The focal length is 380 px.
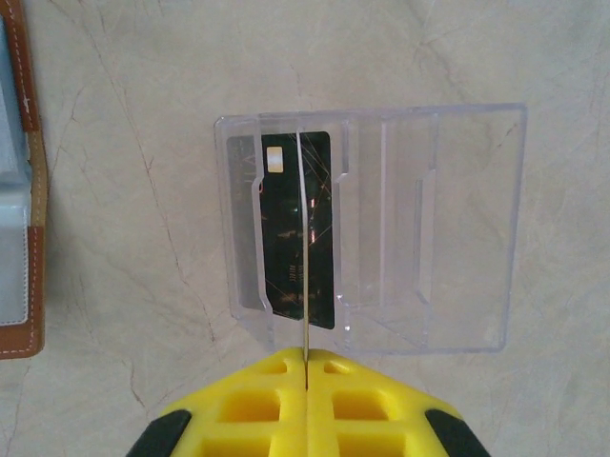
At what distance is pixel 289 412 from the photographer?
0.063 metres

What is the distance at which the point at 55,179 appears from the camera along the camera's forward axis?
0.175m

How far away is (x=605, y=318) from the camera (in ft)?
0.816

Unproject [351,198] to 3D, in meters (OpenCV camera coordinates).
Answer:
(0.027, -0.017, 0.200)

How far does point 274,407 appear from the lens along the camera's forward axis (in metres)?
0.071

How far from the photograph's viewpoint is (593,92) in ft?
0.688

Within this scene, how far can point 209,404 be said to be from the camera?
66mm

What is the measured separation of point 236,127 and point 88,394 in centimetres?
16.4

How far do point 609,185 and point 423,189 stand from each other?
121 mm

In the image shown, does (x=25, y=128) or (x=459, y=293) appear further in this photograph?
(x=459, y=293)

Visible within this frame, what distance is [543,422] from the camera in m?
0.261

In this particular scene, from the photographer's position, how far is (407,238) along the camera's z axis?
21.1cm

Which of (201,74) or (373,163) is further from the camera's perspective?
(373,163)

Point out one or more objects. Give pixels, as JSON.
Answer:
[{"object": "pale credit card", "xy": [303, 248]}, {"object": "clear rack", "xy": [429, 228]}]

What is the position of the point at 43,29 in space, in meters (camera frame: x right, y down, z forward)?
(-0.111, -0.087, 0.161)

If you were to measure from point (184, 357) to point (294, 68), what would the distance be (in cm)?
16.3

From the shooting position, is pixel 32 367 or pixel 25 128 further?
pixel 32 367

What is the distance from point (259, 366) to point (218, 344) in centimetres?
13.6
